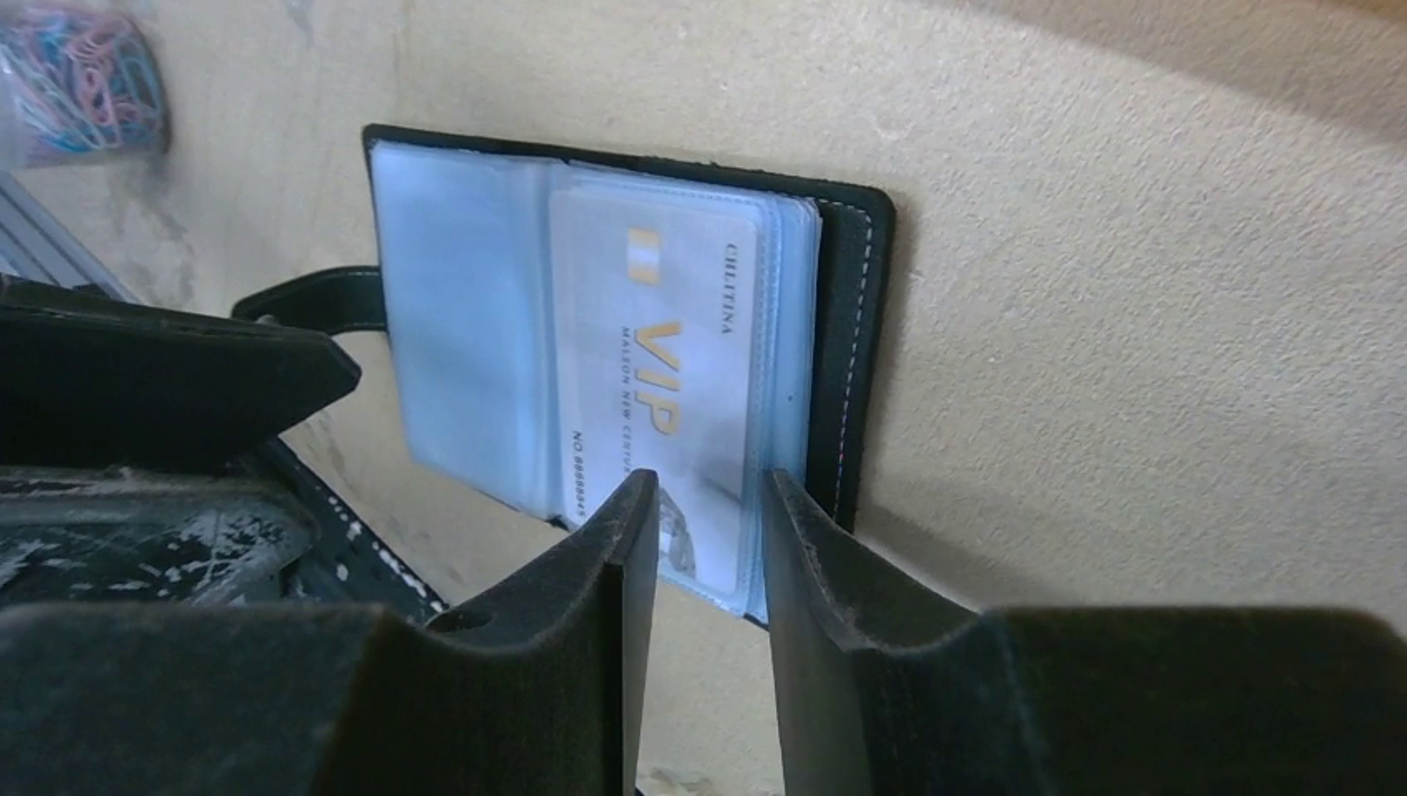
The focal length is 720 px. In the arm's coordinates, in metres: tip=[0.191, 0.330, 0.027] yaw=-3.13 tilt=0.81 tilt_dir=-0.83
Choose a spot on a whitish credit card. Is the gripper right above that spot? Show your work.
Whitish credit card: pixel (652, 257)
Going straight down, the gripper lands at: (733, 469)
Offset right in the image ~ -0.018 m
Offset up in the image ~ 0.044 m
Image right, in the arm's axes = (cos(yaw), sin(yaw)) = (cos(-3.13), sin(-3.13)) = (-1.000, -0.012)
Image up, in the arm's axes = (-sin(yaw), cos(yaw)) = (0.012, -1.000)
Move = offset right * image right + offset up * image up = -0.018 * (-1.000, -0.012) + 0.044 * (0.012, -1.000) = (0.019, -0.044) m
Target = tip + move = (0.191, 0.330) + (0.019, -0.044) = (0.210, 0.286) m
Distance to move = sqrt(0.019**2 + (-0.044)**2) = 0.048 m
Lined up (within 0.02 m)? 0.048 >= 0.02, so no
